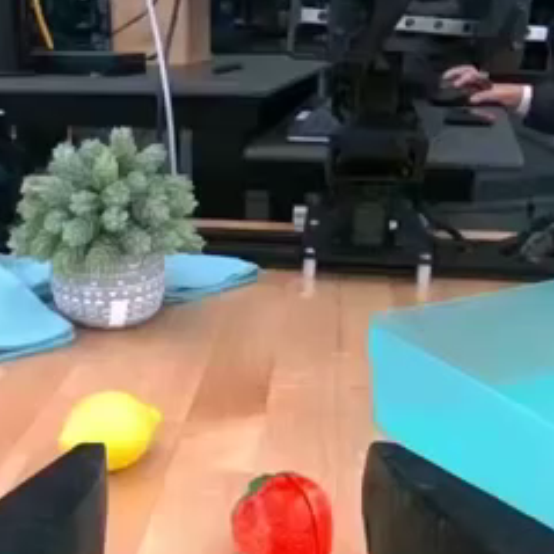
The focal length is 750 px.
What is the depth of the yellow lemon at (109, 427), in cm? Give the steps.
Physical size ≈ 4.5 cm
Edge pixels: (71, 412), (149, 443)
Size in pixels = √((149 − 71)² + (443 − 412)²) = 84 px
Depth = focal length × physical size ÷ size in pixels = 750 × 4.5 ÷ 84 = 40.2 cm
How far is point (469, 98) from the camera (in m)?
0.56
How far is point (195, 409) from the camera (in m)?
0.48
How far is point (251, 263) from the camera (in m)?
0.72
